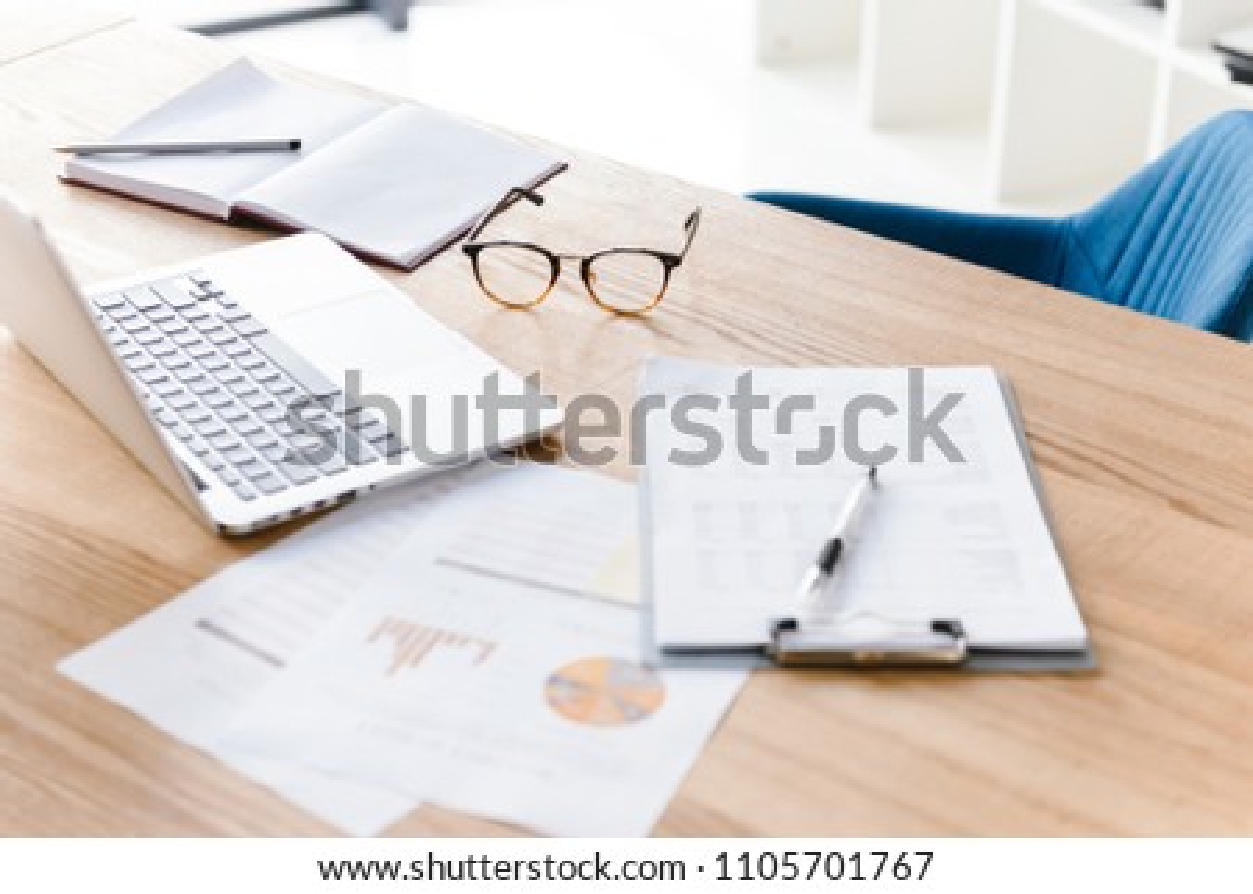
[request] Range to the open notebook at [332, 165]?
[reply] 178 centimetres.
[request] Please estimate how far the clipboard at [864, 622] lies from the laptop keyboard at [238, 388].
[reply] 39 centimetres.
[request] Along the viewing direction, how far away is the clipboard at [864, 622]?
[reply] 135 centimetres.
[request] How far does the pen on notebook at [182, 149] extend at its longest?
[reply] 16 centimetres.
